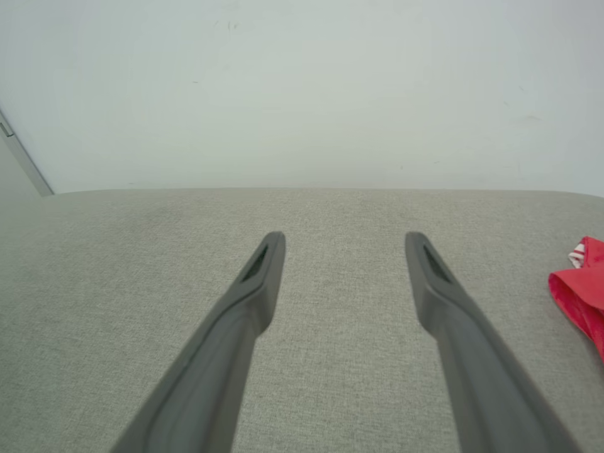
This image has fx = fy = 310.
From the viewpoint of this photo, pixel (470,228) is 37.0 centimeters away.
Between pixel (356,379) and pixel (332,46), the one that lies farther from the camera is pixel (332,46).
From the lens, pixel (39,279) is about 40.8 centimeters away.
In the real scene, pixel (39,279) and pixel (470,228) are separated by 53.7 centimeters, point to point.
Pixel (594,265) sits 26.3 centimeters from the camera.
